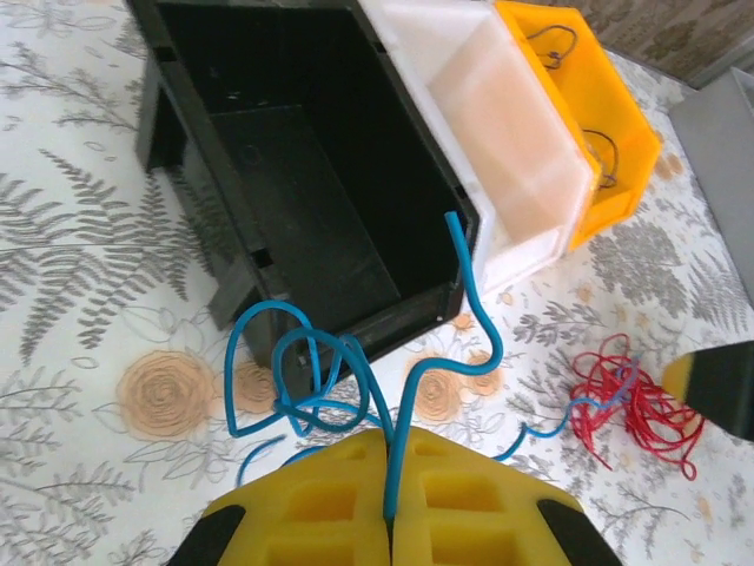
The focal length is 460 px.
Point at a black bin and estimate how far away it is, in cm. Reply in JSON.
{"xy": [289, 120], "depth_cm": 28.9}
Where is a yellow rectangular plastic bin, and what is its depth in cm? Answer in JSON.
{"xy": [601, 112], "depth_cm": 39.2}
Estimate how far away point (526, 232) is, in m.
0.344
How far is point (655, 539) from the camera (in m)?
0.324
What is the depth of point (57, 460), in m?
0.180
